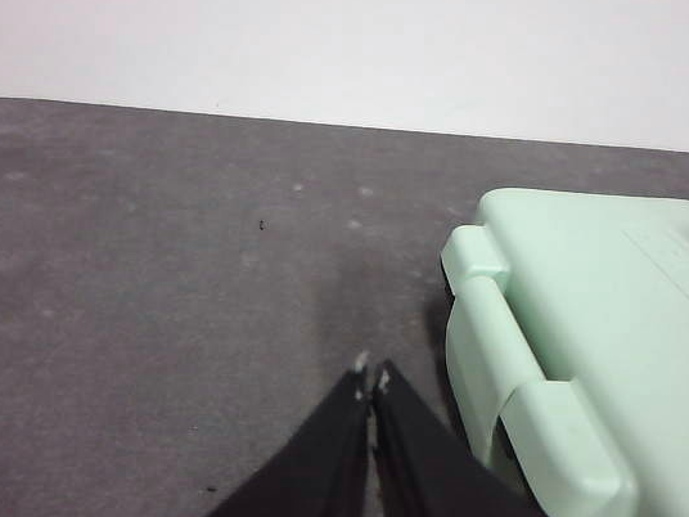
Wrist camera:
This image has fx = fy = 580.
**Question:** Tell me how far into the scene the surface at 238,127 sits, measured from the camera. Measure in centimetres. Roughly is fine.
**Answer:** 66 cm

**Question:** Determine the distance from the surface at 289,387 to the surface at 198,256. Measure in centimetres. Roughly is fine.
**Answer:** 14 cm

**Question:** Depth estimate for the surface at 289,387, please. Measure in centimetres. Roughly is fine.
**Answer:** 31 cm

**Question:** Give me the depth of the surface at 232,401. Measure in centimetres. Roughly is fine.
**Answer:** 30 cm

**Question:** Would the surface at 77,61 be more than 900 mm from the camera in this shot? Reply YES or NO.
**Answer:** NO

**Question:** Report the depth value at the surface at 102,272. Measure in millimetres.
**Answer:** 390 mm

